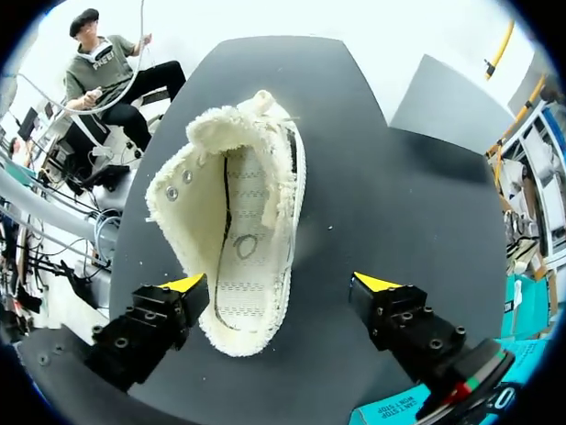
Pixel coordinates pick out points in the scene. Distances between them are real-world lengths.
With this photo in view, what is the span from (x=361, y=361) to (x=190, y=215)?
0.220 m

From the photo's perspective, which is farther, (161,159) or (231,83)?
(231,83)

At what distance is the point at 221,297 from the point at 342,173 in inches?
7.44

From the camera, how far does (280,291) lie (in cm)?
12.4

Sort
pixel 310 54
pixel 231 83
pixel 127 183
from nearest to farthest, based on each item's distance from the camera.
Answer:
1. pixel 231 83
2. pixel 310 54
3. pixel 127 183

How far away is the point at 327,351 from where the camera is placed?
154 mm

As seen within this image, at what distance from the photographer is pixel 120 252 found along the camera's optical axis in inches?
7.45

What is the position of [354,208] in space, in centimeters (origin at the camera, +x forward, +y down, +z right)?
(20.5, -0.4, 7.9)

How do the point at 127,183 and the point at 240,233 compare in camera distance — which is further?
the point at 127,183

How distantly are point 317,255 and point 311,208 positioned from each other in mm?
50

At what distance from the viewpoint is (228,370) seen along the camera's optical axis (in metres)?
0.146

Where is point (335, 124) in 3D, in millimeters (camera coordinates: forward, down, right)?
(246, -124, 74)

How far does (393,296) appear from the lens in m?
0.070

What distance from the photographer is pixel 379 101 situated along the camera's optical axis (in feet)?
0.858

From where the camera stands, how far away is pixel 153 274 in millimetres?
181

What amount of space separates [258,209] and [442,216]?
24.4 cm

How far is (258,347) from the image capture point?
0.396 feet

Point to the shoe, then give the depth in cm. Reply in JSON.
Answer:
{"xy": [238, 219], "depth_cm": 19.3}
